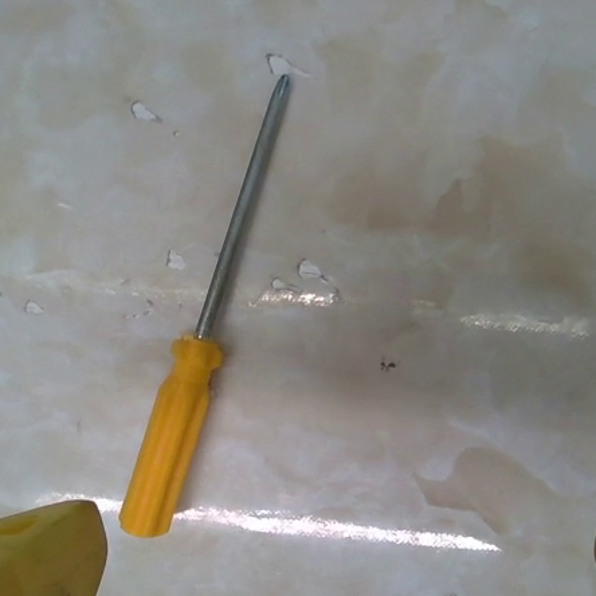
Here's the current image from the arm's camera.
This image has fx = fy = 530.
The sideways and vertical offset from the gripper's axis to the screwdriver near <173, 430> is 5.8 centimeters to the left and 3.3 centimeters down.
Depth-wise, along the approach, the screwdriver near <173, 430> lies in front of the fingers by 7.3 centimeters.
